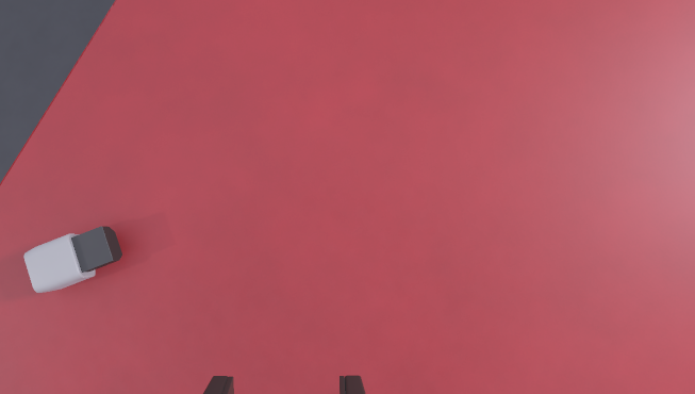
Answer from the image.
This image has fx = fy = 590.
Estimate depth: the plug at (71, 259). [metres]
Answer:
The distance between the lens and the plug at (71, 259) is 0.283 m.
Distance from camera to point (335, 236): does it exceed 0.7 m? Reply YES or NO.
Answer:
NO.
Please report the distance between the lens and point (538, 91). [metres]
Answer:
From the viewpoint of this photo, point (538, 91) is 0.303 m away.
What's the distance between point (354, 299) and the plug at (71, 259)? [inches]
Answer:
The actual distance between point (354, 299) and the plug at (71, 259) is close to 5.5 in.
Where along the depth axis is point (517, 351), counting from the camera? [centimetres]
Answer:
The depth of point (517, 351) is 29.3 cm.
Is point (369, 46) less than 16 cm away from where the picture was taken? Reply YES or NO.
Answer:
NO.
